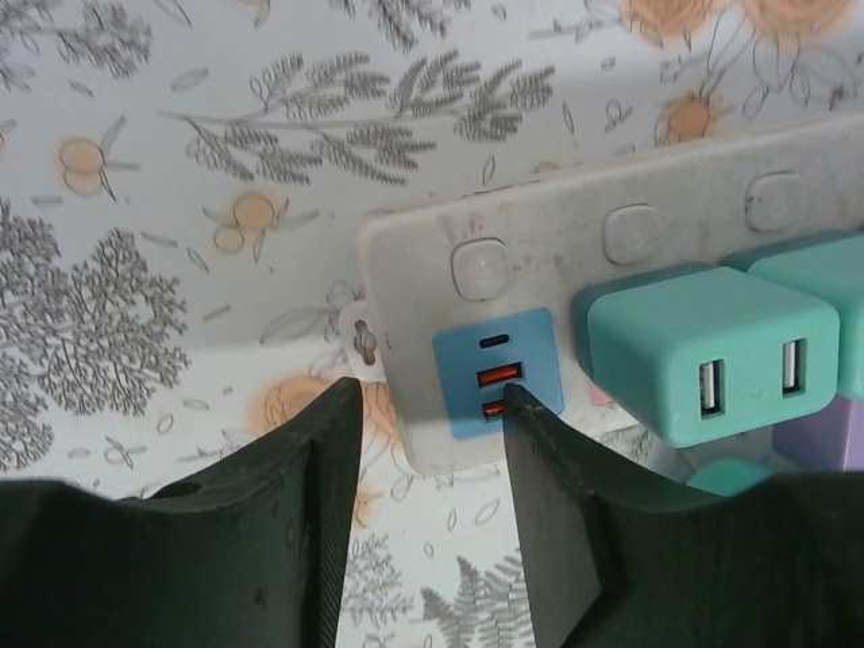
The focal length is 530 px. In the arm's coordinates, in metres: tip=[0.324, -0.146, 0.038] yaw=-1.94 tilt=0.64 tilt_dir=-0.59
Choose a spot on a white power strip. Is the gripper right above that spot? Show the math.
White power strip: at (704, 201)
Going straight down, the gripper lands at: (431, 391)
Error right in the picture ≈ 0.073 m
Error up in the picture ≈ 0.052 m
Picture right, in the arm's axes = (cos(yaw), sin(yaw)) = (cos(-1.94), sin(-1.94)) = (-0.361, -0.933)
Picture up, in the arm's axes = (-sin(yaw), cos(yaw)) = (0.933, -0.361)
Move = error right * picture right + error up * picture up = 0.073 * (-0.361, -0.933) + 0.052 * (0.933, -0.361) = (0.022, -0.087) m
New position = tip + move = (0.324, -0.146) + (0.022, -0.087) = (0.346, -0.233) m
Distance to move = sqrt(0.022^2 + (-0.087)^2) = 0.090 m
Lined up (within 0.02 m)? 0.090 >= 0.02, so no
